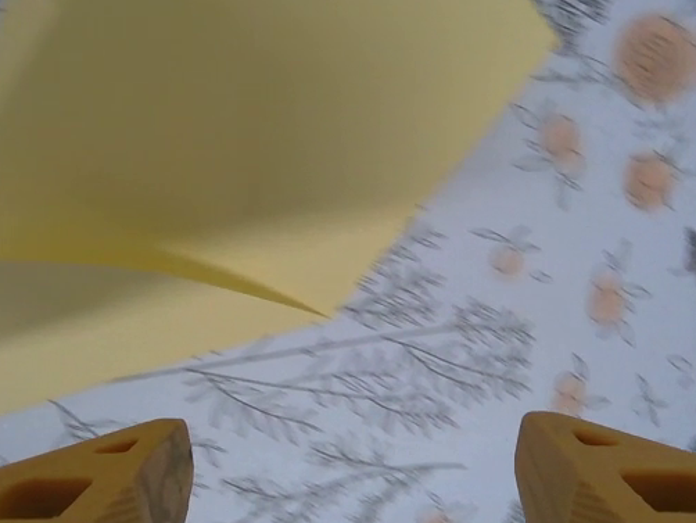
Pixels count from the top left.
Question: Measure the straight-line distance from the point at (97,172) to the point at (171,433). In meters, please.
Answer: ~0.077 m

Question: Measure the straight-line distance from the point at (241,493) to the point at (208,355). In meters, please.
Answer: ~0.044 m

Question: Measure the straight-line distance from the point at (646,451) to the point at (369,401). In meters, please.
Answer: ~0.101 m

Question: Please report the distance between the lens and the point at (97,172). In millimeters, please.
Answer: Roughly 135 mm from the viewpoint.

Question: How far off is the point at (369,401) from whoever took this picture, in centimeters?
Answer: The depth is 16.9 cm.

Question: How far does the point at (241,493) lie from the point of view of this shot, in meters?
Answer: Maybe 0.164 m.

